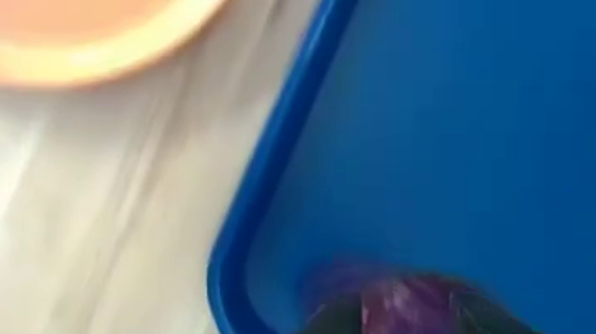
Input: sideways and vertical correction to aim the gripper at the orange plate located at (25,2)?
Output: Shift 0.207 m left and 0.071 m up.
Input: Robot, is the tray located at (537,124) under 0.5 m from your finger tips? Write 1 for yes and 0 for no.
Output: 1
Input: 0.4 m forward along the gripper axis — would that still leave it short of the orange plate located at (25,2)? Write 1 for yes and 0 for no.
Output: 0
